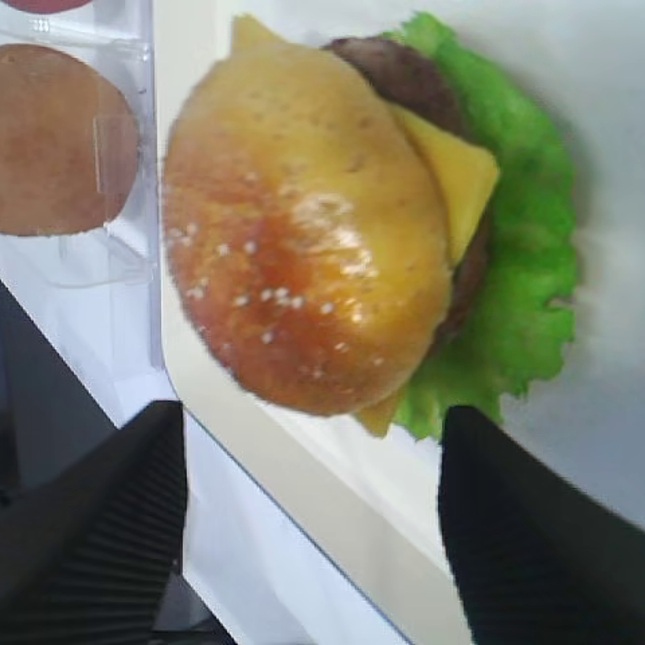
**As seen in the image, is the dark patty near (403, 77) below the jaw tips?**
No.

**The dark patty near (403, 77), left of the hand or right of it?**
Pretty sure it's right.

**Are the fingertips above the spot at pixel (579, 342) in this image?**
No.

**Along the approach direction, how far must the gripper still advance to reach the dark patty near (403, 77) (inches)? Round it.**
Approx. 2 inches.

